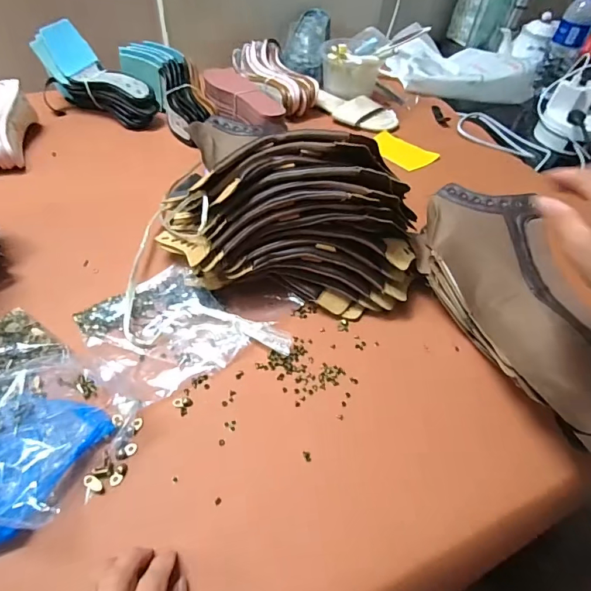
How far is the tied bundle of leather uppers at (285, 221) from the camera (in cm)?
48.3
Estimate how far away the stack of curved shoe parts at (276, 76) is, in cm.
83.0
